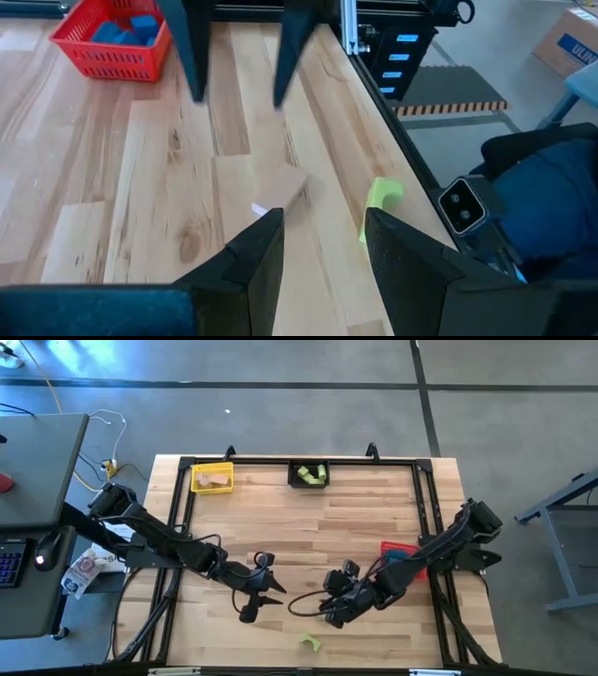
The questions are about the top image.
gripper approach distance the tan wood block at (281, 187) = 18.1 cm
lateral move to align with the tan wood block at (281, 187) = Left by 3.0 cm
